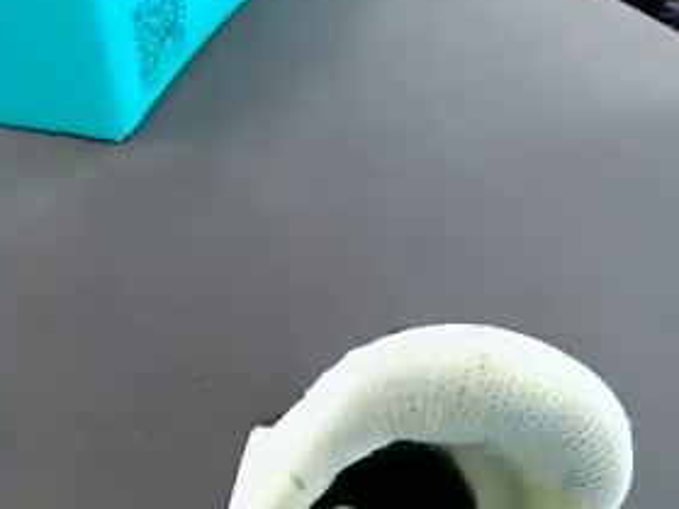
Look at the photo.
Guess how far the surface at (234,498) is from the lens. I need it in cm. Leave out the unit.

15.1

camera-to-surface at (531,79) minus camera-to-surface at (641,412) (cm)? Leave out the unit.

10.2

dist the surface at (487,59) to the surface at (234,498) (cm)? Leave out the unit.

26.6

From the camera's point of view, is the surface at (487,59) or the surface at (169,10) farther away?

surface at (487,59)

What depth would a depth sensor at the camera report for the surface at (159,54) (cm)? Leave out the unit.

21.8

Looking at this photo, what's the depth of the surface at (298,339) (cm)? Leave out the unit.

18.2

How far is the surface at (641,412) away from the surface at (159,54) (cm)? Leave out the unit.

26.7

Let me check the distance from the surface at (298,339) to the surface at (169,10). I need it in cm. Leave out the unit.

16.1

